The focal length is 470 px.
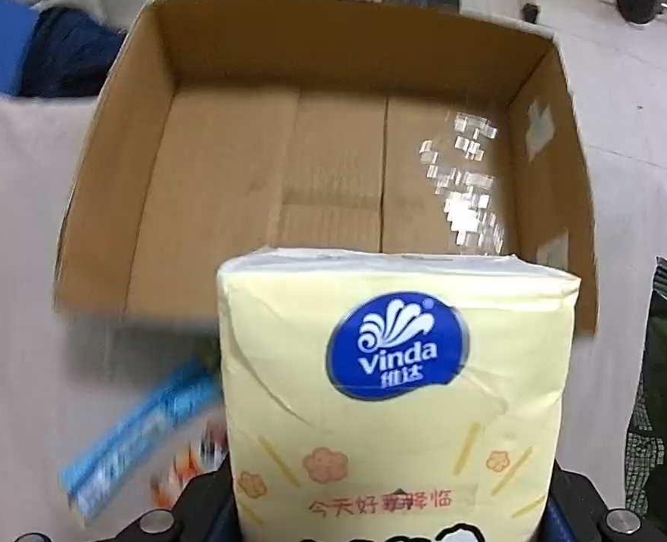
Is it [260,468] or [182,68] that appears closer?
[260,468]

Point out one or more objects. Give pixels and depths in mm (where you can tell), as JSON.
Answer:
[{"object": "blue-and-white tube", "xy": [141, 437]}, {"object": "open cardboard box", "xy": [323, 147], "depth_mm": 476}, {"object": "yellow Vinda tissue pack", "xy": [395, 443], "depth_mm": 73}]

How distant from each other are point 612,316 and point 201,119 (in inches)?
19.44

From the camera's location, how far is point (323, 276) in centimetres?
7.3

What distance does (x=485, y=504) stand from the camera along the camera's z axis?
0.074m

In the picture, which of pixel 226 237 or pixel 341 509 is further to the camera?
pixel 226 237

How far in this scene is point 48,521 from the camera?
0.339 m

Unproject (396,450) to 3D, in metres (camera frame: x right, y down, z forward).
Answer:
(0.010, 0.030, 0.074)

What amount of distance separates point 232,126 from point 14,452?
407 mm

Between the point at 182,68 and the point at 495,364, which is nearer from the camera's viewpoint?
the point at 495,364

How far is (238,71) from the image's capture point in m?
0.463

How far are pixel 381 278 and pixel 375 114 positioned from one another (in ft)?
1.484

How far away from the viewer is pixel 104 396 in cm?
38.5

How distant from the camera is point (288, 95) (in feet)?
1.608

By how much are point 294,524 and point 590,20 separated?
222.7 centimetres

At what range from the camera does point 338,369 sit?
7.3 cm

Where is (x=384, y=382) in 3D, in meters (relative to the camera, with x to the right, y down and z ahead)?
(0.008, 0.018, 0.073)

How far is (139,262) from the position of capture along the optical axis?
0.420 meters
